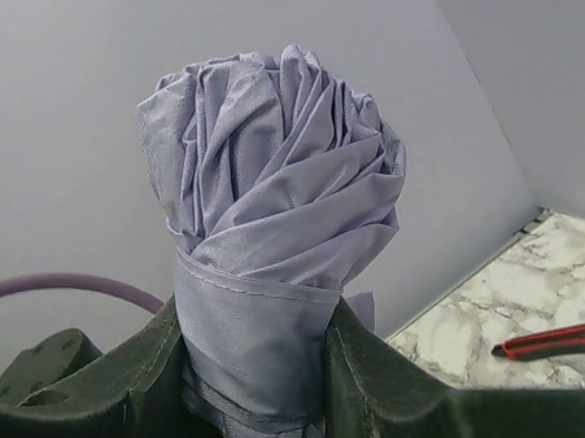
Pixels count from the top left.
(1) Compute the norm of the vector from the rolled canopy at pixel (267, 242) to the spot at (266, 179). [cm] Format: JSON
Solution: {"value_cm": 1.3}
(2) Compute the depth of the rolled canopy at pixel (267, 242) in camera coordinates. [cm] Format: JSON
Solution: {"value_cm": 10.2}
(3) distance camera the spot at (105, 259)
[cm] Format: JSON
Solution: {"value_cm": 71.3}
(4) Can you tell me which is farther away, the spot at (311, 74) or the spot at (44, 121)? Format: JSON
Solution: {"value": "spot at (44, 121)"}
(5) Which one's further back, the spot at (86, 143) or the spot at (280, 283)? Format: JSON
Solution: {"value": "spot at (86, 143)"}
(6) Looking at this photo, is the spot at (432, 75) farther from the camera than the spot at (266, 179)? Format: JSON
Solution: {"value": true}
